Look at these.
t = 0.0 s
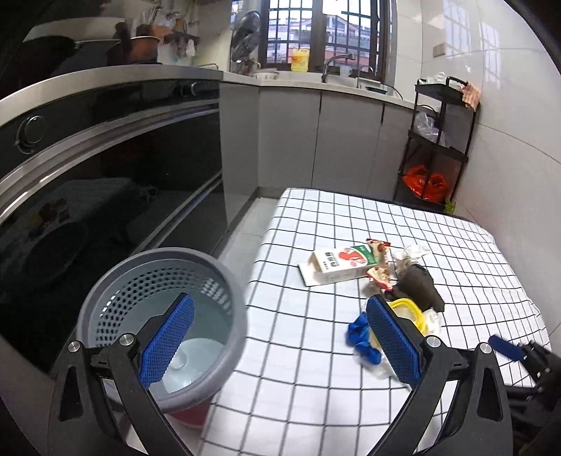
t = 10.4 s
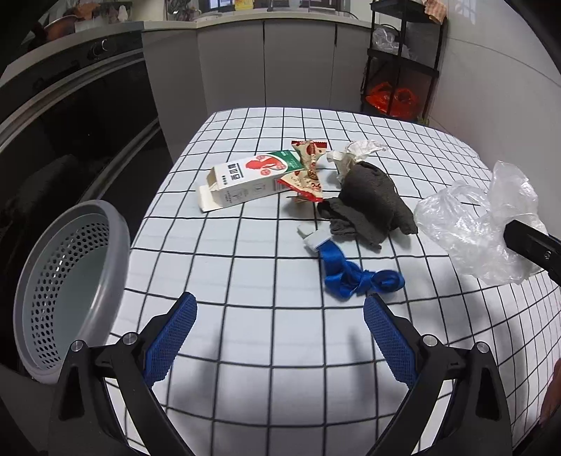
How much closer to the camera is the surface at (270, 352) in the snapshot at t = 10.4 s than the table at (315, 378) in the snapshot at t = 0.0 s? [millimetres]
62 millimeters
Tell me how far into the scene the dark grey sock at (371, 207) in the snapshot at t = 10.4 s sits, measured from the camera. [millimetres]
194 millimeters
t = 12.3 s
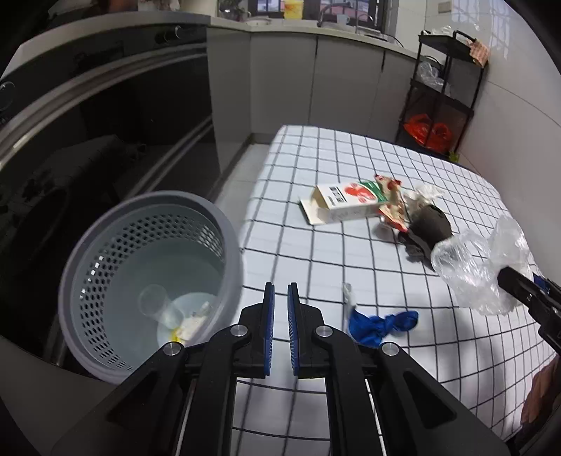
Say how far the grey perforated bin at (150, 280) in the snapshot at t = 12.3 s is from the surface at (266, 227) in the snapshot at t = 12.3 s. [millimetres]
270 millimeters
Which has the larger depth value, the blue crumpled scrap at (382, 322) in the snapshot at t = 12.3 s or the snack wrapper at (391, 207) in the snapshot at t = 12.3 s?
the snack wrapper
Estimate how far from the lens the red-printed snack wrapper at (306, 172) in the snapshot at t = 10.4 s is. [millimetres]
206 millimeters
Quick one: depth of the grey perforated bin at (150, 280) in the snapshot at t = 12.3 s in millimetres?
360 millimeters
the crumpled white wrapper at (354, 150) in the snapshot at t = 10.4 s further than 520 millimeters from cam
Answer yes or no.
no
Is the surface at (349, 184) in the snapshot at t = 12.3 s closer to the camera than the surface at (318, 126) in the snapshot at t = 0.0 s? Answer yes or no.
yes
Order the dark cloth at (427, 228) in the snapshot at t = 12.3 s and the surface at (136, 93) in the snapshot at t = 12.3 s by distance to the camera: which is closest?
the dark cloth at (427, 228) in the snapshot at t = 12.3 s
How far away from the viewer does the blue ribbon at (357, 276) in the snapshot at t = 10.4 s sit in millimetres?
163 millimeters
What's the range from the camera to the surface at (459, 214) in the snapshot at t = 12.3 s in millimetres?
321 millimeters
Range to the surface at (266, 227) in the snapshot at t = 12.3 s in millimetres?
273 millimeters
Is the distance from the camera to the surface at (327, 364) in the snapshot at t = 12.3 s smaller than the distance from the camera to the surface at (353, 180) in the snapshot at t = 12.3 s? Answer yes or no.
yes
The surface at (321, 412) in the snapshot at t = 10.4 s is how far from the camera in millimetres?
111 millimeters
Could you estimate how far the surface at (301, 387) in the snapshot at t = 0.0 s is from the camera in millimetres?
195 millimeters
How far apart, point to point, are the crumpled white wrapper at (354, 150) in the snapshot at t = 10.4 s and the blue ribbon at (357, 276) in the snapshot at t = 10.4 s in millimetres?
151 millimeters
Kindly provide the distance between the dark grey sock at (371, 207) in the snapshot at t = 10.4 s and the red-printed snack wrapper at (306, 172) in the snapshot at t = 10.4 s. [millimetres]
72 millimeters
